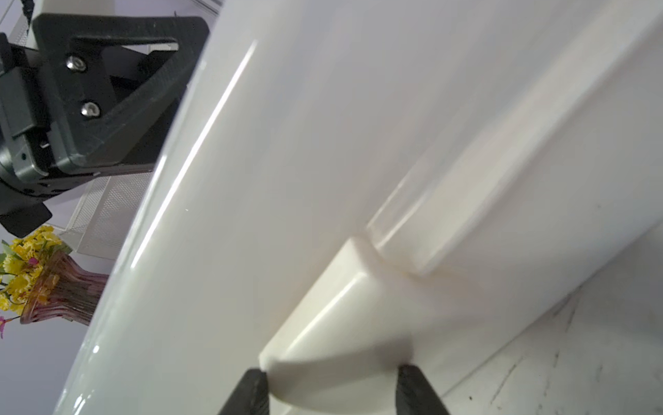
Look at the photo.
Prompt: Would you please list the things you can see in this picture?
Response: Glossy white object, black bracket, flowers, ridged container, gripper tips, streaked pale surface

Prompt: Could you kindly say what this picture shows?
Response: It shows a close-up, tilted view of a shiny white object with a protruding part near a gripper's dark tips, with flowers in the background.

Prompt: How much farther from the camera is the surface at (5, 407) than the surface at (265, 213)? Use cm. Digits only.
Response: 50.4

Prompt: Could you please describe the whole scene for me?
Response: A glossy white object with a protruding block-like part fills most of the tilted view, with two dark gripper tips at the bottom edge. At the upper left is a black mechanical bracket with screws, and below it are yellow flowers in a pinkish-brown ridged container. A pale surface with dark streaks is visible at the lower right.

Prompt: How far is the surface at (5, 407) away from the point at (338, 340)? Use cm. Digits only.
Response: 77.0

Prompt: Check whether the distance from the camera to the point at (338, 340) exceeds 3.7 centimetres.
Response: yep

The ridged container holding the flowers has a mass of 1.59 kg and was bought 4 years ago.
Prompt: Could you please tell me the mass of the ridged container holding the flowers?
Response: 1.59 kg

